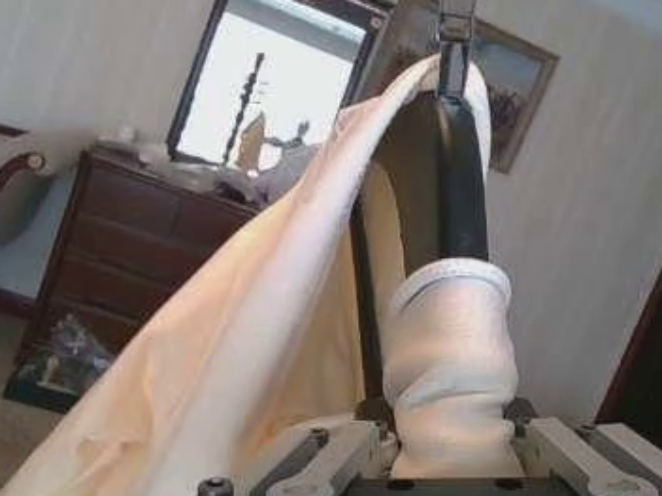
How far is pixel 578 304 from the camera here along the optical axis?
3.645 m

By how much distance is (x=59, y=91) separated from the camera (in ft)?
10.672

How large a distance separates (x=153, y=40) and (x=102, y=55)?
22.2cm

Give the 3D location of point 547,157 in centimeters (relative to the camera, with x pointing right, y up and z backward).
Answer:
(104.3, 43.4, -348.3)

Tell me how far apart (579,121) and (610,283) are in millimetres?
835

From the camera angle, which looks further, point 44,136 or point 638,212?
point 638,212

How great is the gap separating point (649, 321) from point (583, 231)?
0.559m

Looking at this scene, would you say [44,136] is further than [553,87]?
No

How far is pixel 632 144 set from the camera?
3501 millimetres

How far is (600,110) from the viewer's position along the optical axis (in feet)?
11.333

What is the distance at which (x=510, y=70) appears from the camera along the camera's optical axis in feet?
11.094

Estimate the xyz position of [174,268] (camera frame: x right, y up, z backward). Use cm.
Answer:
(-60.1, -8.1, -296.3)

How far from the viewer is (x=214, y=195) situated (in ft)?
9.622

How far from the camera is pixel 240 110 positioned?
329.6 centimetres

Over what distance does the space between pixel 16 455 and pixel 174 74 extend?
5.527 ft

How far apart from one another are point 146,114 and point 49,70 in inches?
16.58

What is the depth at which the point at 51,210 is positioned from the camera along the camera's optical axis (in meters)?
3.350

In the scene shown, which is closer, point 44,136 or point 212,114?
point 44,136

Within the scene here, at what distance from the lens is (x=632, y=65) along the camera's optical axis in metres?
3.422

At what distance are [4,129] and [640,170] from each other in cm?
289.4

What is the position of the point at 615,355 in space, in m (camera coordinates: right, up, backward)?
(1.470, -0.555, -3.712)
